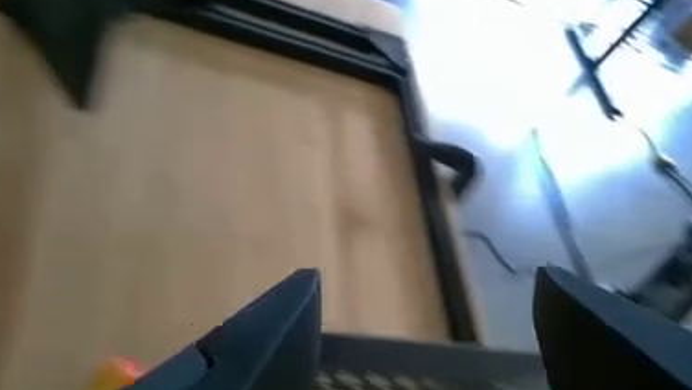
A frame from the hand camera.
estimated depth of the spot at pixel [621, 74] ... 3.260 m
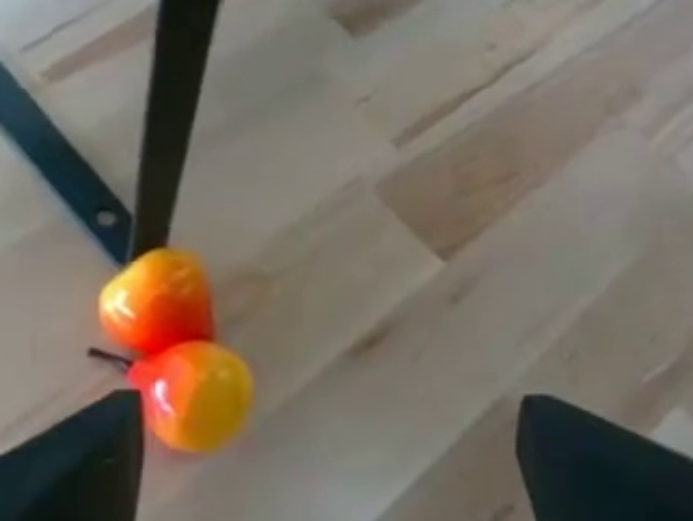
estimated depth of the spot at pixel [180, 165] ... 0.173 m
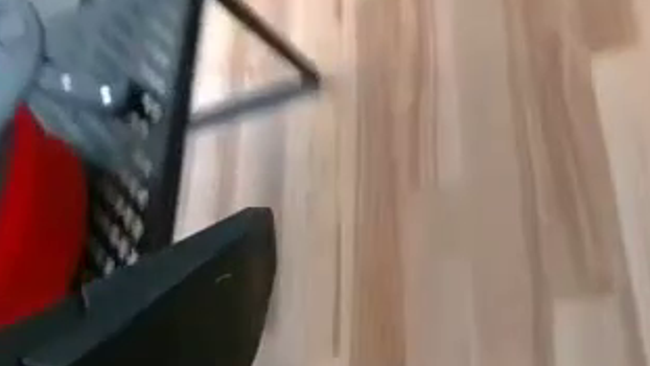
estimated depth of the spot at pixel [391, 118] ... 0.456 m
